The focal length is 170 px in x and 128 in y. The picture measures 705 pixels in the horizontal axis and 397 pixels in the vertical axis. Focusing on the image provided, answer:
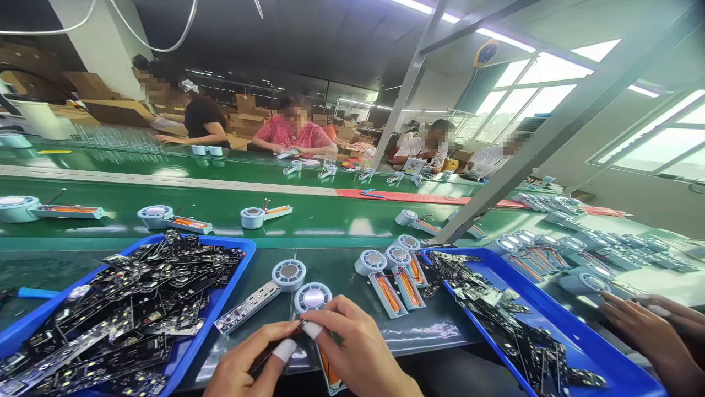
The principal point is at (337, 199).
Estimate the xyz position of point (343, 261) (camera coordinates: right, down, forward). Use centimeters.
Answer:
(1.5, 19.6, 41.2)

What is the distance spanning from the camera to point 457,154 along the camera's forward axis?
330.2cm

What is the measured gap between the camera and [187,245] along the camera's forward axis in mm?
363

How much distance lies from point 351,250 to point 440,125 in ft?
5.31

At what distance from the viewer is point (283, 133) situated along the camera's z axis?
1094 mm

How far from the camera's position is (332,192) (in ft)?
2.54

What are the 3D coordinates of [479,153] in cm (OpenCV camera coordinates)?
(152.3, -65.3, 186.4)

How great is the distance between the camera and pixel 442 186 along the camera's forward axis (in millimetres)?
4305

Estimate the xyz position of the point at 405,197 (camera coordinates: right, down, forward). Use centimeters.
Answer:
(32.8, -1.2, 84.5)

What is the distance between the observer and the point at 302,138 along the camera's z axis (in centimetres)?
113.7

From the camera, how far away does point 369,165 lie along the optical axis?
1.09 metres

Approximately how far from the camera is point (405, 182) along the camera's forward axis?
4.071 ft

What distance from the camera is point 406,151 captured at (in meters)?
1.53
